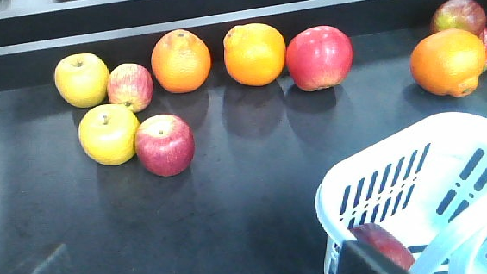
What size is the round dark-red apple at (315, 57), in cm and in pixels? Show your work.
True span ≈ 9.4 cm
Edge pixels: (286, 64), (352, 50)
Span in pixels = √((352 − 286)² + (64 − 50)²) = 67 px
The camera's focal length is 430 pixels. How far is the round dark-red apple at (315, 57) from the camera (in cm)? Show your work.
Distance = focal length × true span ÷ span in pixels = 430 × 9.4 ÷ 67 = 60.3 cm
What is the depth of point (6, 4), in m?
0.891
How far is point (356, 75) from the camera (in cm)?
68.2
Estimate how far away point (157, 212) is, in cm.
54.0
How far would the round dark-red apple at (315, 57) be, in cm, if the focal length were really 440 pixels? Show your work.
Distance = focal length × true span ÷ span in pixels = 440 × 9.4 ÷ 67 = 61.7 cm
